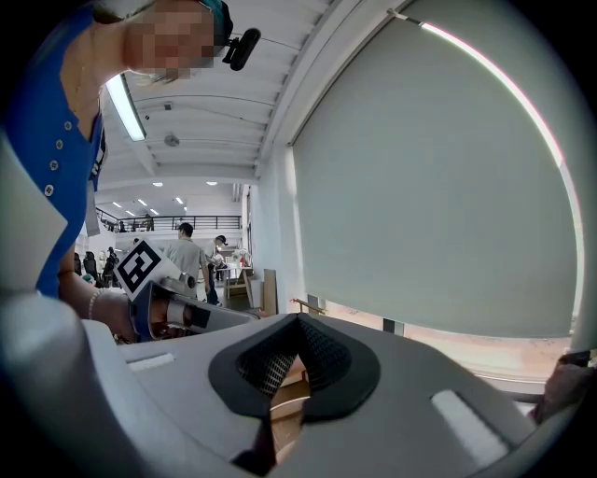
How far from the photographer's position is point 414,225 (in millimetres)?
516

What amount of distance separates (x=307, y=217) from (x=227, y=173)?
2.06 metres

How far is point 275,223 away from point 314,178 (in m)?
0.72

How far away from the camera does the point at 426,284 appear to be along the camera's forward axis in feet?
1.51

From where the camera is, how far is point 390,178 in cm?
60.4

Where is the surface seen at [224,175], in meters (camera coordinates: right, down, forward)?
(-1.402, -1.256, 2.350)

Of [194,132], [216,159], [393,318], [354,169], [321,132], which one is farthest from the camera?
[216,159]

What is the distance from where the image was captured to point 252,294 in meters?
2.45

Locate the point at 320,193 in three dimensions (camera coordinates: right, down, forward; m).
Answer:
(0.191, -0.418, 1.169)

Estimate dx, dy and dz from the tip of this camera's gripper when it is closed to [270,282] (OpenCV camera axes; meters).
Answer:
(-0.382, 0.520, 1.835)

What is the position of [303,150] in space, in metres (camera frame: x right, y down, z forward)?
(0.060, -1.031, 1.425)

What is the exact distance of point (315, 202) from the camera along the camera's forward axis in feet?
4.09

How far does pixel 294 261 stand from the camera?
1.54 m

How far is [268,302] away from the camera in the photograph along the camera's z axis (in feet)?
6.75

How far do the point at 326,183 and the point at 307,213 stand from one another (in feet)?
1.27

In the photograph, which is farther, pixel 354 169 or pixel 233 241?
pixel 233 241

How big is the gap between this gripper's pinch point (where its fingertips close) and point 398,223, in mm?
699

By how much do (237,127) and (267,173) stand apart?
801 mm

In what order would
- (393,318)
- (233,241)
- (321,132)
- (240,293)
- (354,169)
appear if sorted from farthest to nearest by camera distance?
1. (233,241)
2. (240,293)
3. (321,132)
4. (354,169)
5. (393,318)

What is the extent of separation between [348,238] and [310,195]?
0.65 metres

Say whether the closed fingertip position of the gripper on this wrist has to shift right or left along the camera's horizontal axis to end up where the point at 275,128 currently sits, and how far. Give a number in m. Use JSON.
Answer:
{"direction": "left", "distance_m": 0.287}

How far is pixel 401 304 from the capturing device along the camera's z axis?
559mm

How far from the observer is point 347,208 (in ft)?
2.94

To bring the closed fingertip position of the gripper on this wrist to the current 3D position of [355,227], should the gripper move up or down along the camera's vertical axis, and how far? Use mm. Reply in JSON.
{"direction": "up", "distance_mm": 145}

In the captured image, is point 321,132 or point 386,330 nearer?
point 386,330

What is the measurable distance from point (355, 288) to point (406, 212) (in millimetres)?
533

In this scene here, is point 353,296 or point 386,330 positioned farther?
point 353,296
